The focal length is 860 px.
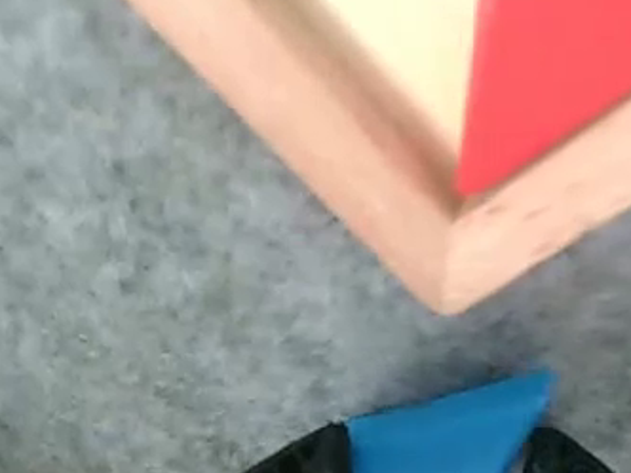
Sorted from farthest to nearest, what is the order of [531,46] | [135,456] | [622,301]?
1. [135,456]
2. [622,301]
3. [531,46]

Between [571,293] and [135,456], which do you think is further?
[135,456]

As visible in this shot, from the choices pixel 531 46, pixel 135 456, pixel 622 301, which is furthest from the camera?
pixel 135 456

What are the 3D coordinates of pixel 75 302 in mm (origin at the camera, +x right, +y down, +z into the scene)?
(-33, 9, 122)

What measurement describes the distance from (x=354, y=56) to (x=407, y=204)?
0.054 ft

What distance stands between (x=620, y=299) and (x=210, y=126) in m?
0.054

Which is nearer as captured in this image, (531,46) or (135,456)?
(531,46)

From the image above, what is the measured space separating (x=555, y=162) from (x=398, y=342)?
37mm

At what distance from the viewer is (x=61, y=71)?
10.5 centimetres

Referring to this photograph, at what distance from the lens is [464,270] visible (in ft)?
0.317

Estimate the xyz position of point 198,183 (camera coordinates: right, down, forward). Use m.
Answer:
(-0.014, -0.006, 0.109)

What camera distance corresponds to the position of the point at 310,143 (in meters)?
0.092

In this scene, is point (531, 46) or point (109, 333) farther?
point (109, 333)

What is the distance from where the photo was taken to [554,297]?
10.7cm

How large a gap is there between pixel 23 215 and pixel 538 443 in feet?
0.244

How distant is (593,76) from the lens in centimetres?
8.3

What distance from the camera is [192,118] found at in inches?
4.12

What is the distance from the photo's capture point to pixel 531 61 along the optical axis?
0.083m

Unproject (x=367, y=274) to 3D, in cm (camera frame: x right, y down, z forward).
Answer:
(0.7, 0.5, 11.1)

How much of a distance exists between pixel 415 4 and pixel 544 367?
0.166ft

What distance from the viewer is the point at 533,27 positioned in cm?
8.2

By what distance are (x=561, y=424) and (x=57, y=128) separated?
0.076 meters

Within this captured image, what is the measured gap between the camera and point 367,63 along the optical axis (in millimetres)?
94
